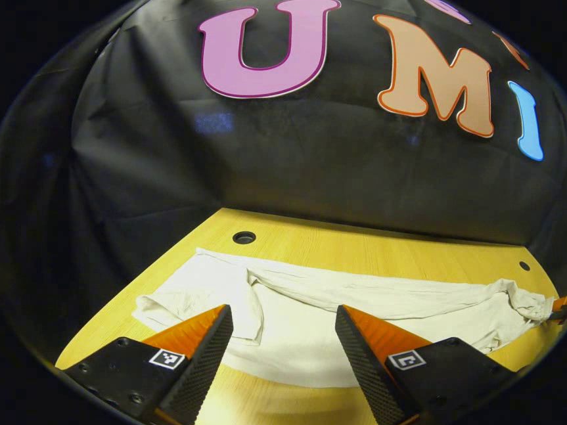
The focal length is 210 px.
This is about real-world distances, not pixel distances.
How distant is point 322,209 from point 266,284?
82 mm

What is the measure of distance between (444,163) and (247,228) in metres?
0.156

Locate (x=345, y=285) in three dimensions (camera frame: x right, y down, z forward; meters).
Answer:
(0.033, 0.045, 0.104)

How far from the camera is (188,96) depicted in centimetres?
11.9

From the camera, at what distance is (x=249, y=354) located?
68 mm

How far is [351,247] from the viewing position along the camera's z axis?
0.459 feet

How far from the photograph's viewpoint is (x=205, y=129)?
0.136m

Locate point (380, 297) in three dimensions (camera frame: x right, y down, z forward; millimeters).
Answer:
(51, 50, 94)

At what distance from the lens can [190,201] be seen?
0.600ft

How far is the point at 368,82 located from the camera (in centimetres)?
8.9

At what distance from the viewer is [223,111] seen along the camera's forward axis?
0.124 m

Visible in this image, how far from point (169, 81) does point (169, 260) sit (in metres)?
0.149

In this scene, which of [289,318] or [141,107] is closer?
[289,318]

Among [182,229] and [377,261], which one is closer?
[377,261]

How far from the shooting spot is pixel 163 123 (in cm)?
13.6

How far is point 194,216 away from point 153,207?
44mm

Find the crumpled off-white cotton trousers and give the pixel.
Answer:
(368, 307)

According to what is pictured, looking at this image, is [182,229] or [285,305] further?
[182,229]
